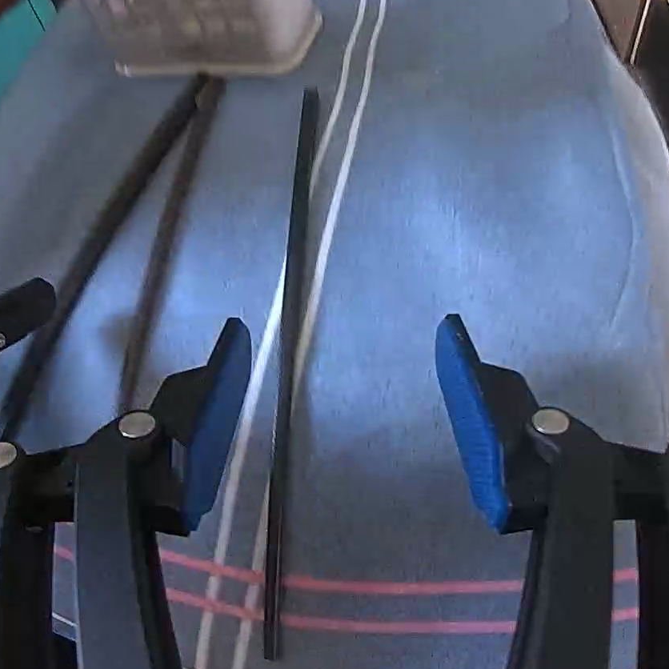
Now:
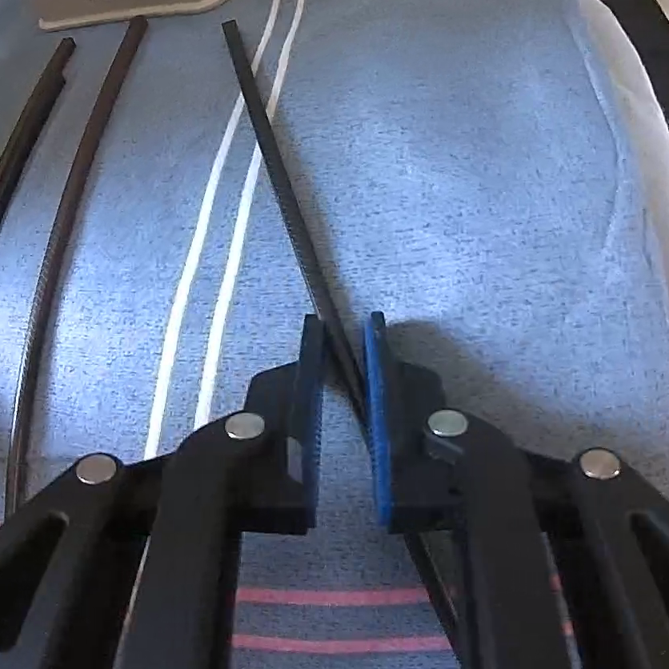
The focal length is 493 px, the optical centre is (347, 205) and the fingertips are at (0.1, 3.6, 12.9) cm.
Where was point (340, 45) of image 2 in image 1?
[403, 121]
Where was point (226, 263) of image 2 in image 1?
[304, 316]
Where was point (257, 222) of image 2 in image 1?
[330, 280]
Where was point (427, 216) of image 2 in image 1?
[472, 288]
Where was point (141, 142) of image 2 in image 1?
[226, 198]
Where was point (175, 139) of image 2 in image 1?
[258, 198]
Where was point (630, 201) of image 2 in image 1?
[638, 281]
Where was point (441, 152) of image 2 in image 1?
[486, 231]
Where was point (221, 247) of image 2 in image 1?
[301, 302]
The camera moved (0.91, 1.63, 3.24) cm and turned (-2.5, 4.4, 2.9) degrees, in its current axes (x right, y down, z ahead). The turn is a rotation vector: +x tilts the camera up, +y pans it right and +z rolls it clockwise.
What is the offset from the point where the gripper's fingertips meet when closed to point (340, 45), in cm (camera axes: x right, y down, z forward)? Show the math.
In image 1: (403, 121)
Lens distortion: too large to triangulate
Estimated depth ~ 19.0 cm
Right of the camera ~ -0.3 cm
Down from the camera ~ -6.4 cm
Offset = (right, down, depth) - fingertips = (-0.3, -6.4, 19.0) - (0.1, 3.6, 12.9) = (-0.4, -10.0, 6.1) cm
Is that point where the fingertips would close? no
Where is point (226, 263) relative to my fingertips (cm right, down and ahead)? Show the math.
In image 1: (304, 316)
Lens distortion: small
With the camera's turn undone = (304, 316) rotated by (2.5, -4.4, -2.9) degrees = (271, 298)
Parallax in x = 271 - 226 = 45 px
Pixels from centre = 271 - 347 = -76 px
Depth = (focal length * move right - pixels from centre * move ahead) / parallax = (493 * 0.91 - (-76) * 3.24) / 45 = (448.63 - (-246.24)) / 45 = 694.87 / 45 = 15.4 cm
Right of the camera = (x - centre x) * depth / focal length = (226 - 347) * 15.4 / 493 = -3.8 cm
Down from the camera = (y - centre y) * depth / focal length = (263 - 205) * 15.4 / 493 = 1.8 cm
Offset = (right, down, depth) - fingertips = (-3.8, 1.8, 15.4) - (0.1, 3.6, 12.9) = (-3.9, -1.8, 2.5) cm
Is that point where the fingertips would close? no
